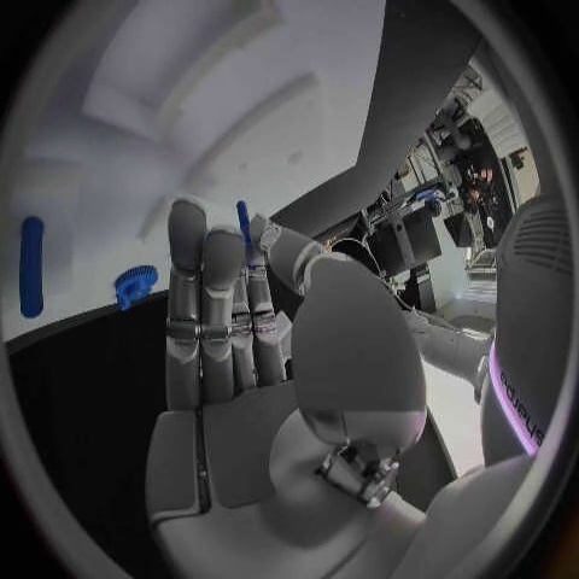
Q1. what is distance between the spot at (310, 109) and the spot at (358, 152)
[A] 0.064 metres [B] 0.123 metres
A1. B

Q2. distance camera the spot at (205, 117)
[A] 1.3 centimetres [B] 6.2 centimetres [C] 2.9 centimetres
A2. B

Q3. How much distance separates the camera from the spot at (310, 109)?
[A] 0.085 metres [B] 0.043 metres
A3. A

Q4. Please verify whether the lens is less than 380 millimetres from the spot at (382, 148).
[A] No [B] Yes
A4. B

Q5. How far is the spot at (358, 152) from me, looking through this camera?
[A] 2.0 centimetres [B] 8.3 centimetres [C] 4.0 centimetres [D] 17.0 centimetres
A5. D

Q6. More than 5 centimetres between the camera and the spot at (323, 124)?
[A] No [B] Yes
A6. B

